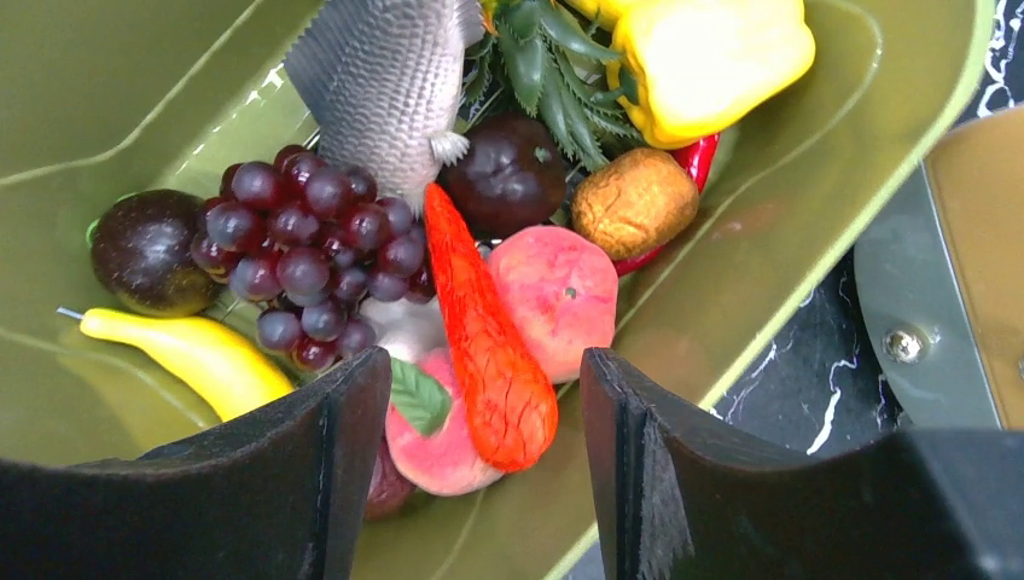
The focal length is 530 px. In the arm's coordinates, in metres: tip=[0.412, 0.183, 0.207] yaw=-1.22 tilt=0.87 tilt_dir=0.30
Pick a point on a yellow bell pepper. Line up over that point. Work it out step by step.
Yellow bell pepper: pixel (716, 53)
Spot straight below the gripper: (478, 334)
Error right in the image: about 0.110 m
Error up in the image: about 0.126 m
Image right, in the arm's axes = (cos(yaw), sin(yaw)) = (cos(-1.22), sin(-1.22)) = (0.344, -0.939)
Image up, in the arm's axes = (-sin(yaw), cos(yaw)) = (0.939, 0.344)
Move = error right * image right + error up * image up = 0.110 * (0.344, -0.939) + 0.126 * (0.939, 0.344) = (0.156, -0.060) m
New position = tip + move = (0.412, 0.183) + (0.156, -0.060) = (0.568, 0.123) m
Distance to move = sqrt(0.156^2 + (-0.060)^2) = 0.167 m
Lined up to begin with (within 0.02 m)? 0.167 >= 0.02, so no
